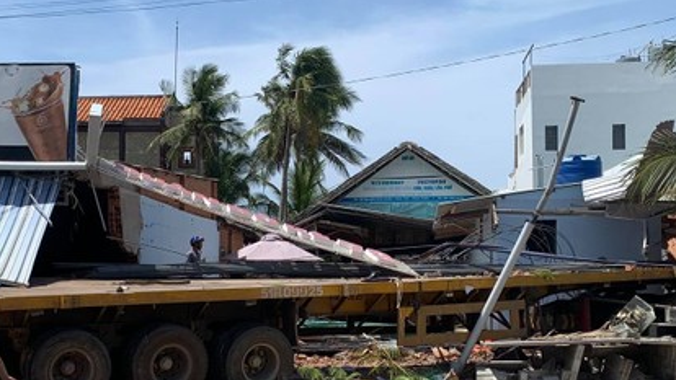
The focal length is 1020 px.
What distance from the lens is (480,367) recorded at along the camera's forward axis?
46.1 ft

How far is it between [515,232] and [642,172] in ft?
19.5

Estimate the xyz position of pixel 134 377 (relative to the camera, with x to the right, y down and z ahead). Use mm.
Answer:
(-2515, 2330, 12445)

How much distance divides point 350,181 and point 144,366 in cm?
2055

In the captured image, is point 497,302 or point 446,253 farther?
point 446,253

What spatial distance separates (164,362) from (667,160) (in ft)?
24.1

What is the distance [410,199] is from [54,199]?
1992cm

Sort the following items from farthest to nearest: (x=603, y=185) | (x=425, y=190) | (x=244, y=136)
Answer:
(x=244, y=136)
(x=425, y=190)
(x=603, y=185)

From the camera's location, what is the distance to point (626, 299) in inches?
675

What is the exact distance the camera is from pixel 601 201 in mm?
17360

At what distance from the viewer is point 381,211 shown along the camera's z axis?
3256cm

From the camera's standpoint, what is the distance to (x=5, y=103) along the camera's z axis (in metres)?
15.6

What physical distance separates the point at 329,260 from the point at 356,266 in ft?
6.37

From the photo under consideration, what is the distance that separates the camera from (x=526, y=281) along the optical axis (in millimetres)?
15175

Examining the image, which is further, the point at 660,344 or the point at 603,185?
the point at 603,185

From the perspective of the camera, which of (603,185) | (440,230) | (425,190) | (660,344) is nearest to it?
(660,344)

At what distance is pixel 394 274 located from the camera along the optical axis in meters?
14.9

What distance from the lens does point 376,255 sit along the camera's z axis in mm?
15763

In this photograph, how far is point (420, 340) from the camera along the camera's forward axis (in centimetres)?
1453

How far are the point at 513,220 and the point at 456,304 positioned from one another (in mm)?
6252

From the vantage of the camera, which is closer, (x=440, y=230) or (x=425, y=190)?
(x=440, y=230)

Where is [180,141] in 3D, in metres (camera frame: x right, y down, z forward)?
(-6.18, -1.94, 40.06)

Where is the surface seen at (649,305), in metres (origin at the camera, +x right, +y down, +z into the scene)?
(4.33, 1.64, 14.91)
